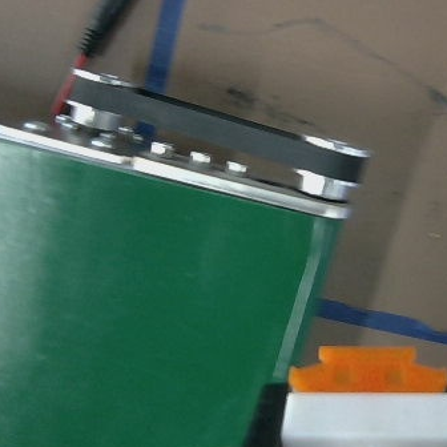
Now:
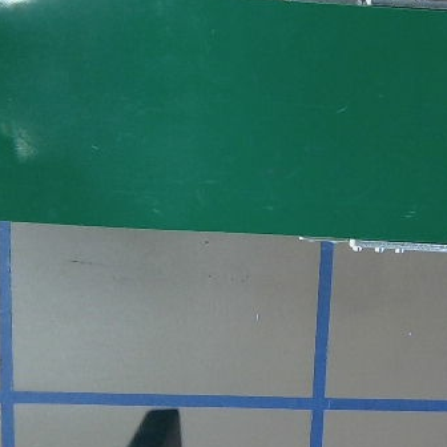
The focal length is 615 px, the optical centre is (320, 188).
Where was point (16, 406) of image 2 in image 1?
out of view
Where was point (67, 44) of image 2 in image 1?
out of view
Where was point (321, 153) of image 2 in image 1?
[26, 385]
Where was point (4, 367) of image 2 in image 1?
out of view
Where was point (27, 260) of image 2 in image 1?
out of view
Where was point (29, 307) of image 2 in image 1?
out of view
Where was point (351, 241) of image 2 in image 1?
out of view
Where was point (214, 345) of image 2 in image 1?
out of view
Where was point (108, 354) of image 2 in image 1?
out of view
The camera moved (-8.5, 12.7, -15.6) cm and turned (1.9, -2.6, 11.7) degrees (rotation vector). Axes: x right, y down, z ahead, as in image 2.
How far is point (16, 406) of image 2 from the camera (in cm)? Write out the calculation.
Match in image 1: out of view, so can't triangulate
Depth ≈ 48.1 cm
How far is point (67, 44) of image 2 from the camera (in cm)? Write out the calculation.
Match in image 1: out of view, so can't triangulate
Depth ≈ 37.9 cm
